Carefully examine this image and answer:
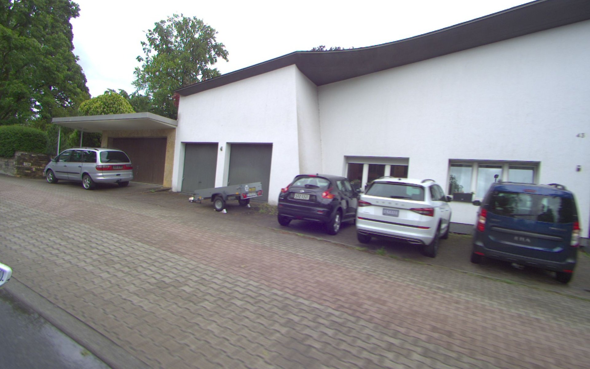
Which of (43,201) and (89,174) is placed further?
(89,174)

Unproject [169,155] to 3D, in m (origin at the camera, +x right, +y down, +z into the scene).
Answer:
(-5.99, -1.71, 14.29)

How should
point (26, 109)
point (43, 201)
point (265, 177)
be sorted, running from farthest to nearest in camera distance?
1. point (26, 109)
2. point (265, 177)
3. point (43, 201)

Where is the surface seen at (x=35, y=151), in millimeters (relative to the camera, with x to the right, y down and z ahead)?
(-13822, -2095, 16067)

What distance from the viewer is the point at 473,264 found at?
6.46 metres

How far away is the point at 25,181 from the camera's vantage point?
44.6 ft

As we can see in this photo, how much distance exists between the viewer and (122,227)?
6.55 m

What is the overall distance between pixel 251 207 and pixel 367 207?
5.40m

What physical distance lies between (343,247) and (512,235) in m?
3.30

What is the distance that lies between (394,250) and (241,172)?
746cm

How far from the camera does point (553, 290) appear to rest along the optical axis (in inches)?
209

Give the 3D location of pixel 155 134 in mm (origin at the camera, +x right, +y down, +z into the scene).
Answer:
(-6878, -2739, 14822)

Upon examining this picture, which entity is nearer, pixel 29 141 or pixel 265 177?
pixel 265 177

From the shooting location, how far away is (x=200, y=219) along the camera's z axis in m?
8.47

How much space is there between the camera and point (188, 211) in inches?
384

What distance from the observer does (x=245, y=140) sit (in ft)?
40.1

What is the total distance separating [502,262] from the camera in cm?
684

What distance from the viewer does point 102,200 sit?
999 centimetres

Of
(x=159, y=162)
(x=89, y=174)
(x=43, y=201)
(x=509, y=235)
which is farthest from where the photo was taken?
(x=159, y=162)

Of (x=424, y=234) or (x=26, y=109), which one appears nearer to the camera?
(x=424, y=234)

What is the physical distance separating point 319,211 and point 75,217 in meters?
5.76

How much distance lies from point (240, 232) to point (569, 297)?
6.33 metres

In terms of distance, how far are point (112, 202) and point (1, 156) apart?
39.5 ft
